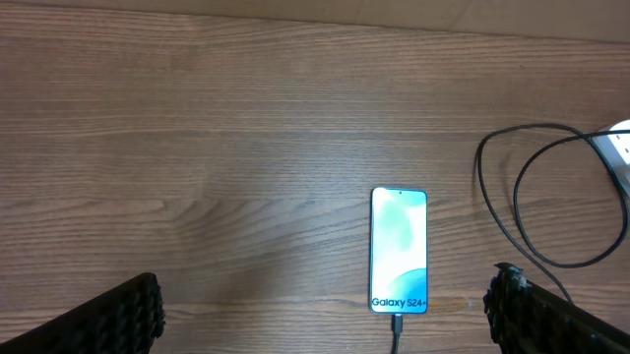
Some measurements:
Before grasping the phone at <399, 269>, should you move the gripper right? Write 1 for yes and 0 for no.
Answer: 1
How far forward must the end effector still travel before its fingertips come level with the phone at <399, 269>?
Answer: About 9.6 in along the axis.
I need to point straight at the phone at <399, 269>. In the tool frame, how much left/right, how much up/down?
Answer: It's 4.2 in to the right and 8.4 in down in the gripper's frame.
